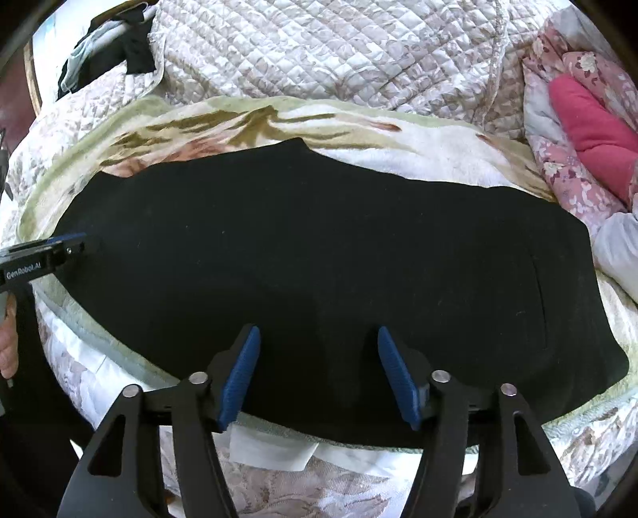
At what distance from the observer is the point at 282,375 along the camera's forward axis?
10.9cm

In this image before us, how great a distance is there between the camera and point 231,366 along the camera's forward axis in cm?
7.9

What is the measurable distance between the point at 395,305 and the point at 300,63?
0.490 metres

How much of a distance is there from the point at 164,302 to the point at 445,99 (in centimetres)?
52.7

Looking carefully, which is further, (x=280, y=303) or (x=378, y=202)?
(x=378, y=202)

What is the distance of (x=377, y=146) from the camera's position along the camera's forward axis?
24.9 centimetres

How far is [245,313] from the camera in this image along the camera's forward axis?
0.128m

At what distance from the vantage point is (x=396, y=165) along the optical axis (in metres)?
0.231

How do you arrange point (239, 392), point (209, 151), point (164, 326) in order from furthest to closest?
point (209, 151)
point (164, 326)
point (239, 392)

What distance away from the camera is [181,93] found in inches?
17.07

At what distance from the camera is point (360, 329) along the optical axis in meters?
0.119

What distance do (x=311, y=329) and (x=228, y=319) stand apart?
0.046 m

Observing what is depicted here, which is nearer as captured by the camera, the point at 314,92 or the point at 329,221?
the point at 329,221

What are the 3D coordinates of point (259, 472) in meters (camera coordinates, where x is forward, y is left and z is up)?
(0.095, 0.032, -0.112)

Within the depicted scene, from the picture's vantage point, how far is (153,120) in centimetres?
31.5

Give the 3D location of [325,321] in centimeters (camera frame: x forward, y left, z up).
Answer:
(12.3, -0.4, -2.8)

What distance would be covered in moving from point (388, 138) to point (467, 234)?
0.605ft
